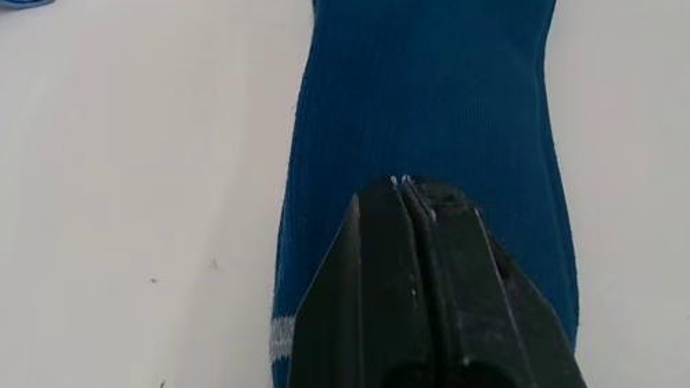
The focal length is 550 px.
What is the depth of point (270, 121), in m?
0.176
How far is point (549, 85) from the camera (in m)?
0.172
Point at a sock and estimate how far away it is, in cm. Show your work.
Location: (424, 85)
Endpoints: (292, 155), (550, 138)
Span in pixels = √((550 − 292)² + (155 − 138)²) = 259 px
Physical span ≈ 7.2 cm
Distance = focal length × physical span / span in pixels = 550 × 7.2 / 259 = 15.3 cm
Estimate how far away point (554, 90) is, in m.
0.171
